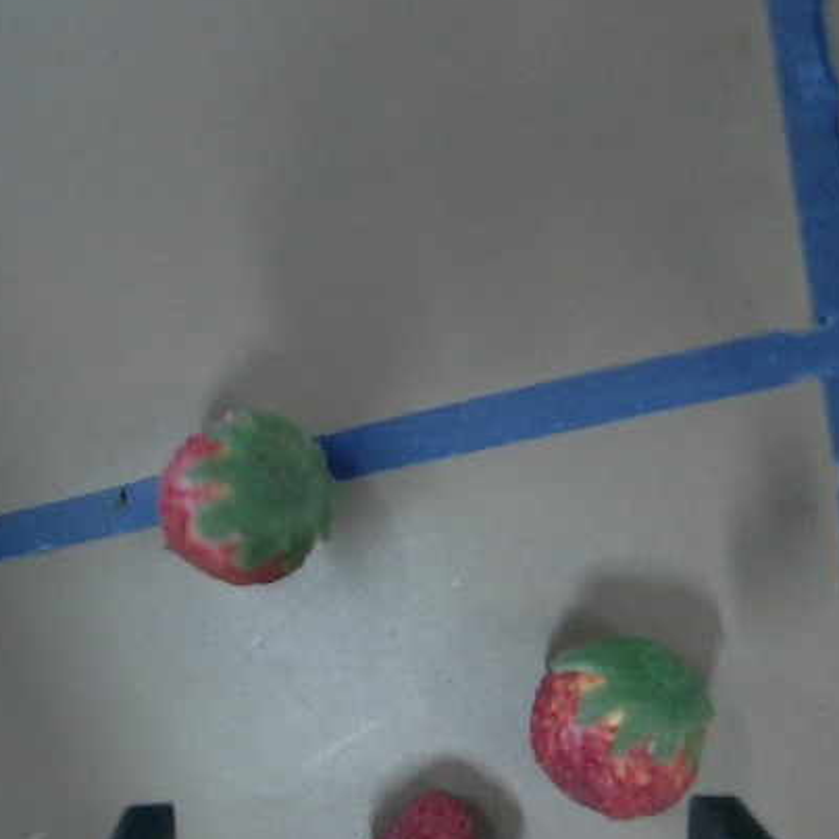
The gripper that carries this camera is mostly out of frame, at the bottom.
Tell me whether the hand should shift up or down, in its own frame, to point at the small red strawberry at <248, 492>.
You'd move up.
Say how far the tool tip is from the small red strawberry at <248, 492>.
6.4 cm away.
